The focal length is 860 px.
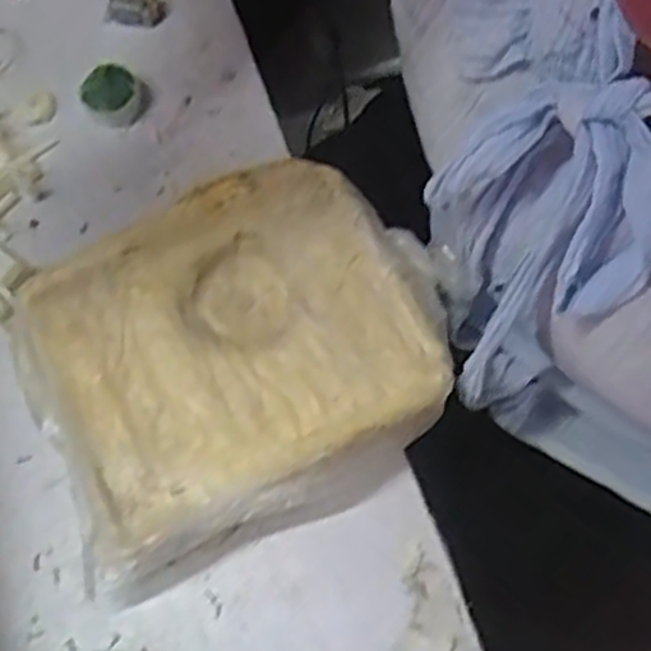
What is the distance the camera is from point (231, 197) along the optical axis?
1.433 feet

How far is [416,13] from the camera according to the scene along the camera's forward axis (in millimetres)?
375

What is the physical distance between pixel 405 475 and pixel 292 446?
61 millimetres

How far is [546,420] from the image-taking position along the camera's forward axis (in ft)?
1.615

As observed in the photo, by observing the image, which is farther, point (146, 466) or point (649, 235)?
point (146, 466)

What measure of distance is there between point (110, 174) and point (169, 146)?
0.037 metres

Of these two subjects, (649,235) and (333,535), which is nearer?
(649,235)

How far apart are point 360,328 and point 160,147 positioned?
16.8 centimetres

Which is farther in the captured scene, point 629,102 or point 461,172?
point 461,172

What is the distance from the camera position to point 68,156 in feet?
1.620

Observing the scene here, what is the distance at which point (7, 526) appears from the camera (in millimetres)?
412

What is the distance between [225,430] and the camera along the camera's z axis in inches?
15.89

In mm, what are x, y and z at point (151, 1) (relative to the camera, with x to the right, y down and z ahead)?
(-103, -192, 516)

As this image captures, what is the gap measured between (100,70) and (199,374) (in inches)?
7.88

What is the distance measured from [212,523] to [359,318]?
0.122m

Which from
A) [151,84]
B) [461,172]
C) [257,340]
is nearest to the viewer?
[461,172]

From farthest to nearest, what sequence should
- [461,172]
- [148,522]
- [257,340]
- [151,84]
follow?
[151,84] → [257,340] → [148,522] → [461,172]

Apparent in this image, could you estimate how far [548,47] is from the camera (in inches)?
11.90

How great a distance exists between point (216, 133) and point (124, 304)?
127mm

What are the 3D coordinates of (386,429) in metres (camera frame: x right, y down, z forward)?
(0.028, 0.048, 0.392)

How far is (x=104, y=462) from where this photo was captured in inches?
15.64

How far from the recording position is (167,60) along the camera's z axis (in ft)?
1.718

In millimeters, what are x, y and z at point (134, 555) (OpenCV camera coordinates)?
(-84, 101, 374)
